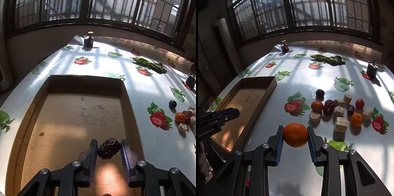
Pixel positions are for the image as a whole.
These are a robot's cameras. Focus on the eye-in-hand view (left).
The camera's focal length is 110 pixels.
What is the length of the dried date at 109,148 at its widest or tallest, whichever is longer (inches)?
1.1 in
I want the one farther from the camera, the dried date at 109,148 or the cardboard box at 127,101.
the cardboard box
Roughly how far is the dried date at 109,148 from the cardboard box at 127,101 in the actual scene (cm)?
14.3 cm
